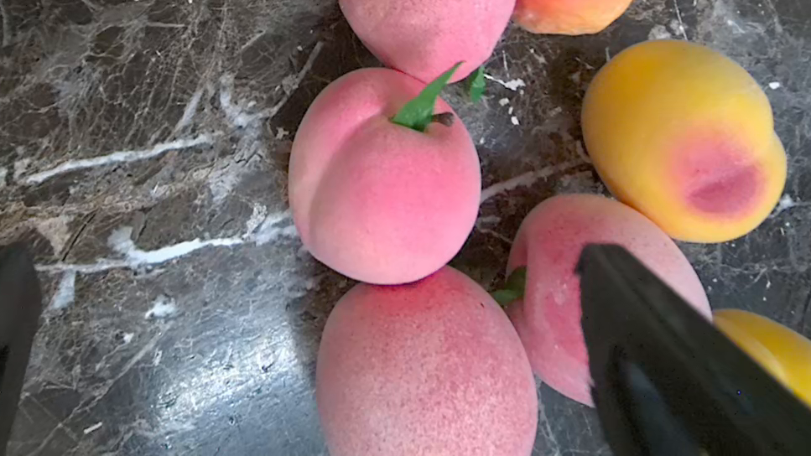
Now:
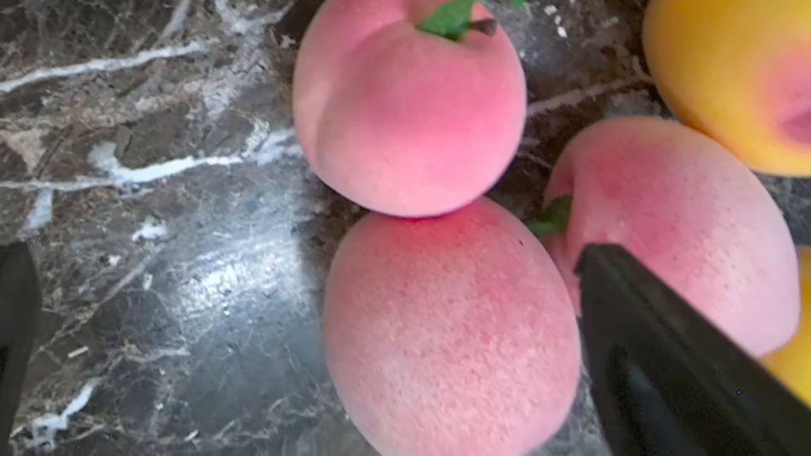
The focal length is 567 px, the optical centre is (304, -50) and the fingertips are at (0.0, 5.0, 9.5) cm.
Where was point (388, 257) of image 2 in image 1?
[372, 321]
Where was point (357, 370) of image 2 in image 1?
[348, 425]
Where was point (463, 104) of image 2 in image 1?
[428, 184]
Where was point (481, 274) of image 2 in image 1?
[449, 332]
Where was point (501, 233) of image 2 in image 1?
[465, 297]
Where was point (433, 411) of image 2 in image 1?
[412, 453]
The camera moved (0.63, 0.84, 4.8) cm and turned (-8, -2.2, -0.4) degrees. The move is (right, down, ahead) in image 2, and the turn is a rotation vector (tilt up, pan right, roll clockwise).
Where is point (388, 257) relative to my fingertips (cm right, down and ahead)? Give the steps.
In image 1: (372, 321)
Lens distortion: small, but non-square pixels can throw off triangulation
Depth ≈ 18.2 cm
Right of the camera ≈ 2.7 cm
Down from the camera ≈ 9.3 cm
From the fingertips = (right, down, depth) − fingertips = (2.7, 9.3, 18.2) − (0.0, 5.0, 9.5) = (2.7, 4.3, 8.7) cm
Between the fingers? no
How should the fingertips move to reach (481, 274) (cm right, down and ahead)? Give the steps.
In image 1: (449, 332)
Lens distortion: small, but non-square pixels can throw off triangulation
Depth ≈ 17.3 cm
Right of the camera ≈ 5.4 cm
Down from the camera ≈ 9.3 cm
From the fingertips = (right, down, depth) − fingertips = (5.4, 9.3, 17.3) − (0.0, 5.0, 9.5) = (5.4, 4.3, 7.8) cm
Between the fingers? no
